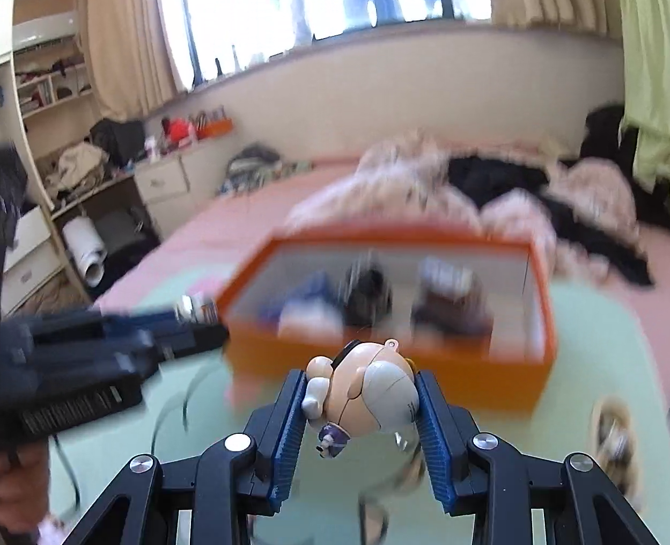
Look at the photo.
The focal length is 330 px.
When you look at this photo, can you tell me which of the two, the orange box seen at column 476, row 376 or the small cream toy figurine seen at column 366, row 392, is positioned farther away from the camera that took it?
the orange box
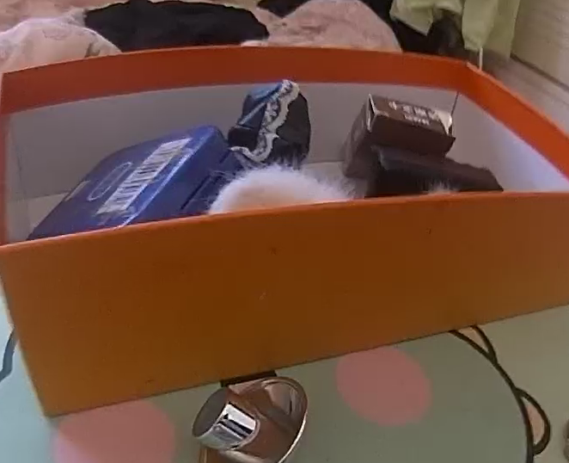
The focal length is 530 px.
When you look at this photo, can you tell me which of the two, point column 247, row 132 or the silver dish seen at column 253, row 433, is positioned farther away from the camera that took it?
point column 247, row 132
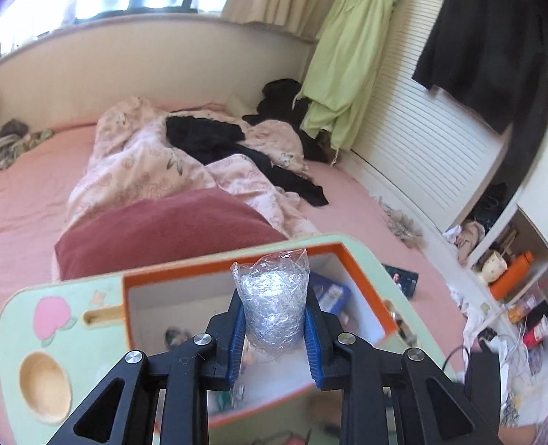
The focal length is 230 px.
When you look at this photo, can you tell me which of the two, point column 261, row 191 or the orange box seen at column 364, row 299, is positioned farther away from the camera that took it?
point column 261, row 191
